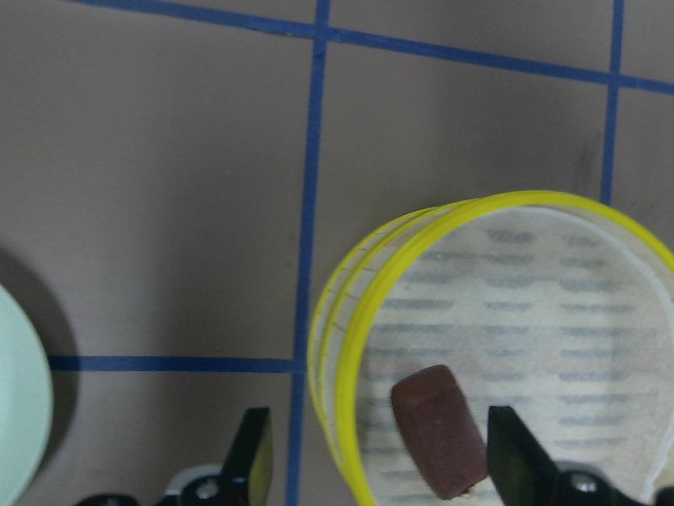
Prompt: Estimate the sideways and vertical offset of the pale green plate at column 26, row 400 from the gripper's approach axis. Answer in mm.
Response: Shift 234 millimeters to the left and 65 millimeters down.

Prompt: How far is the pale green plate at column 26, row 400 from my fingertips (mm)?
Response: The gap is 302 millimeters.

